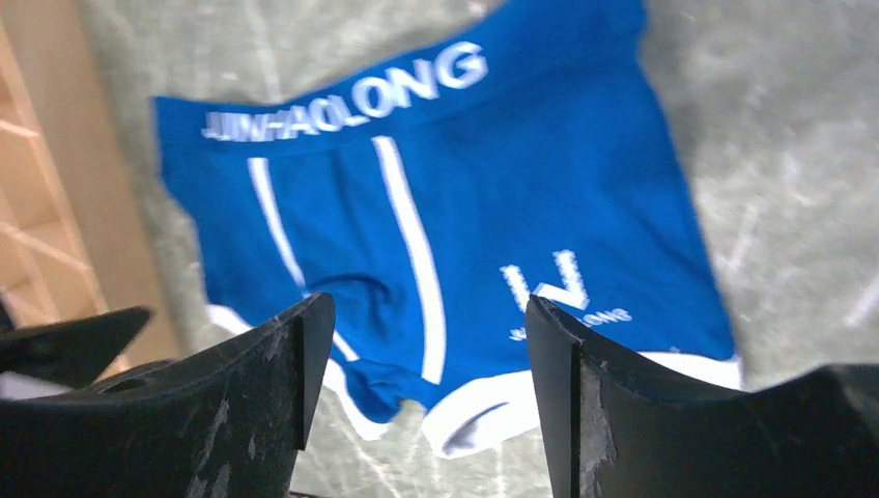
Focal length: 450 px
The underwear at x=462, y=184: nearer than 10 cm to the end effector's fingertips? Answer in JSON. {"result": true}
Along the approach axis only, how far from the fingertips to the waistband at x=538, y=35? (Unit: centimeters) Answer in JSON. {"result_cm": 8.4}
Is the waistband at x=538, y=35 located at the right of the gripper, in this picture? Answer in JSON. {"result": true}
